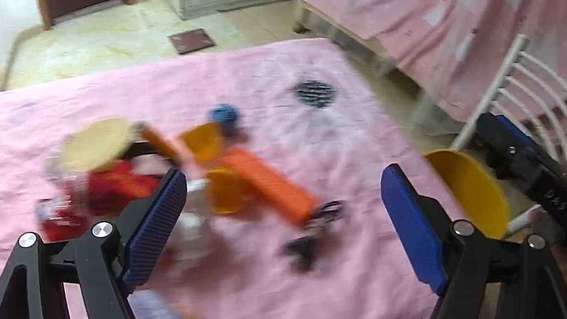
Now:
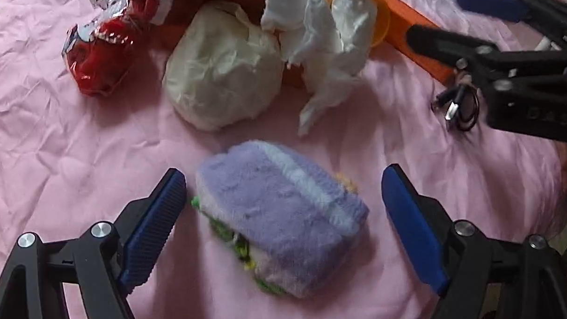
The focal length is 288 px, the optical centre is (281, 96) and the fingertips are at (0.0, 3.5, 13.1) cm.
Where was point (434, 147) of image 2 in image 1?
[271, 287]
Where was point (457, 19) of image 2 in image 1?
[336, 154]
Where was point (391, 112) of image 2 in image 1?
[240, 264]
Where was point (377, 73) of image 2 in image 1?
[237, 232]
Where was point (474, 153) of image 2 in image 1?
[313, 288]
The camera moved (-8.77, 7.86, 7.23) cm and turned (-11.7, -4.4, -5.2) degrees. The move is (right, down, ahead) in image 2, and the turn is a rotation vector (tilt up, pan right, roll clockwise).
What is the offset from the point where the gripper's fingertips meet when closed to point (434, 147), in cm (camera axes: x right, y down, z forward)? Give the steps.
Same point in image 1: (271, 287)
Lens distortion: too large to triangulate
Estimated depth ≈ 14.2 cm
Right of the camera ≈ 8.5 cm
Down from the camera ≈ 2.8 cm
Offset = (right, down, depth) - fingertips = (8.5, 2.8, 14.2) - (0.0, 3.5, 13.1) = (8.5, -0.7, 1.1) cm
If I closed now, would that point be between the fingertips? no
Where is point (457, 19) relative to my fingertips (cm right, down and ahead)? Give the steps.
Same point in image 1: (336, 154)
Lens distortion: too large to triangulate
Estimated depth ≈ 22.8 cm
Right of the camera ≈ 16.6 cm
Down from the camera ≈ -7.2 cm
Offset = (right, down, depth) - fingertips = (16.6, -7.2, 22.8) - (0.0, 3.5, 13.1) = (16.6, -10.7, 9.7) cm
If I closed now, would that point be between the fingertips? no
